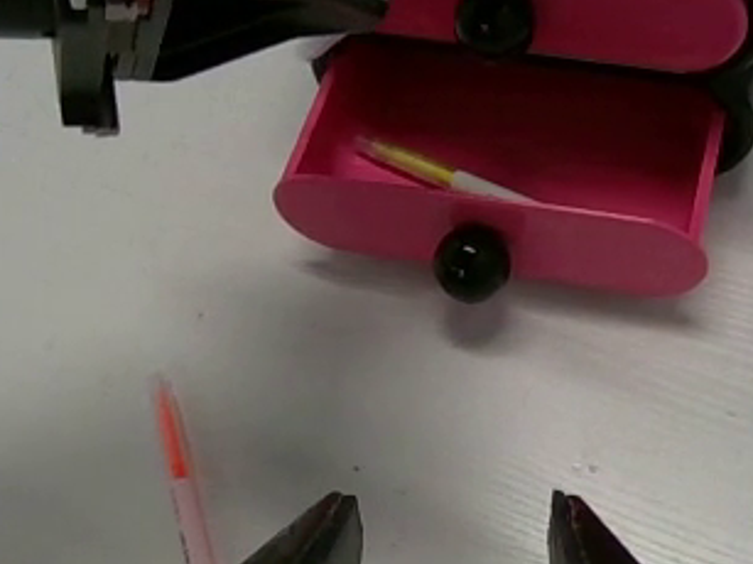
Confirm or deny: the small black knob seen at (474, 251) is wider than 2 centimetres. yes
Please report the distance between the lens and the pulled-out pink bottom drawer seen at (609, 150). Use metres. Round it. 0.42 metres
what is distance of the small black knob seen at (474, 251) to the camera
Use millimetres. 370 millimetres
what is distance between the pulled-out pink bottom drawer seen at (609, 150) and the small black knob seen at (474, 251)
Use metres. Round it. 0.09 metres
